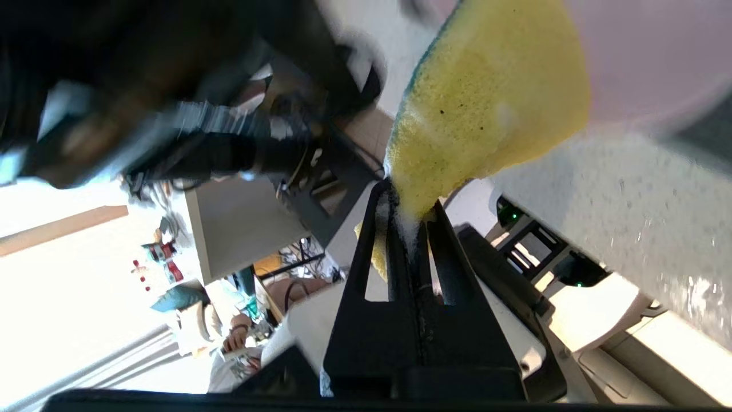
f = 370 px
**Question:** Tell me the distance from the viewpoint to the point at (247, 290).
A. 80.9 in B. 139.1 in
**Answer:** A

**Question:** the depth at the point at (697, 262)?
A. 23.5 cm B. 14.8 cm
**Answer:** A

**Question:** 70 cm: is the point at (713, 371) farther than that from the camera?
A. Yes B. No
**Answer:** A

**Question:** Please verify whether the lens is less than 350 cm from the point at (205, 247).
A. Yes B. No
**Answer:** A

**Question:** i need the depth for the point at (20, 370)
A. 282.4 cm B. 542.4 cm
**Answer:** A

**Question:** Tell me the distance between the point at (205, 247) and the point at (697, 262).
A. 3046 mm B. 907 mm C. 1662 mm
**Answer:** C

